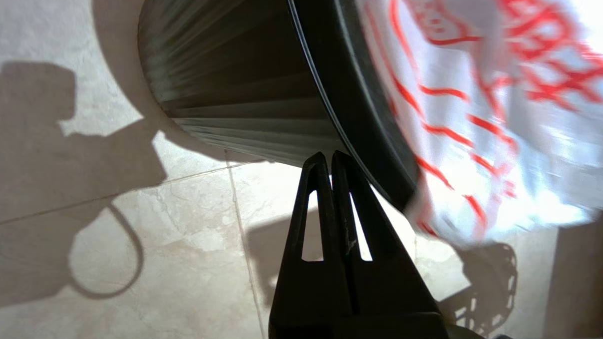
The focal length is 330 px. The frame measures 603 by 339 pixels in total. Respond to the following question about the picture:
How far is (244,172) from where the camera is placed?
45.4 cm

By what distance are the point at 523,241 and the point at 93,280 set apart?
0.851 metres

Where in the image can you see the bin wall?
(240, 93)

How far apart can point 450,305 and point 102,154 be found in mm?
709

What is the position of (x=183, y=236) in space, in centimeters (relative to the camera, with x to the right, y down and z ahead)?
(-15.1, 8.7, 41.3)

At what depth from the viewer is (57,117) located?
1.170ft

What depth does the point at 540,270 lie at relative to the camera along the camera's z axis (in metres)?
0.784

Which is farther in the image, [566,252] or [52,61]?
[566,252]

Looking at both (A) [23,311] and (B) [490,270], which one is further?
(B) [490,270]

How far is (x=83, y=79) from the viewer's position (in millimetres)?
362

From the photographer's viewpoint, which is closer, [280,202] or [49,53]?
[49,53]

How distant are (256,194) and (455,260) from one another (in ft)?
1.568

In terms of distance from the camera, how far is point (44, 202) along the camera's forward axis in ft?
1.179

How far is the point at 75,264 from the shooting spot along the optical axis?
0.376m

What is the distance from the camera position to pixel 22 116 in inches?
13.51

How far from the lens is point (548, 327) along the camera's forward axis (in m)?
0.835

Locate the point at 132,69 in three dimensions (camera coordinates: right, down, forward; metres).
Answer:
(-0.199, -0.117, 0.381)

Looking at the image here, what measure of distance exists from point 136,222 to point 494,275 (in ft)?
2.471
